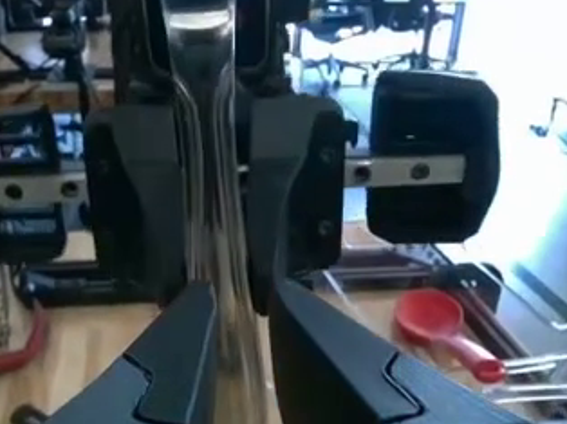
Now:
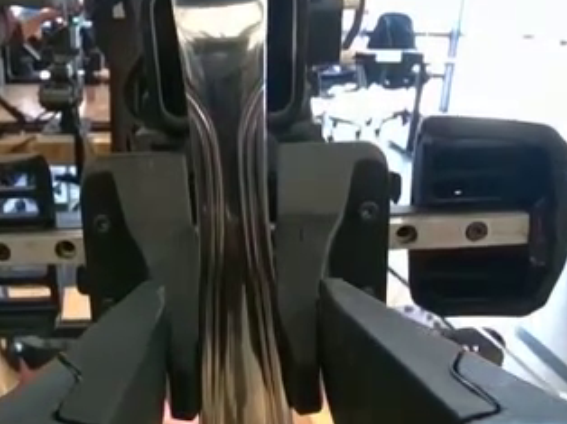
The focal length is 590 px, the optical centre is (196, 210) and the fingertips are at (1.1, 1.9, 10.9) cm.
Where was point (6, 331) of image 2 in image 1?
[17, 261]
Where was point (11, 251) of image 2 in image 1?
[23, 191]
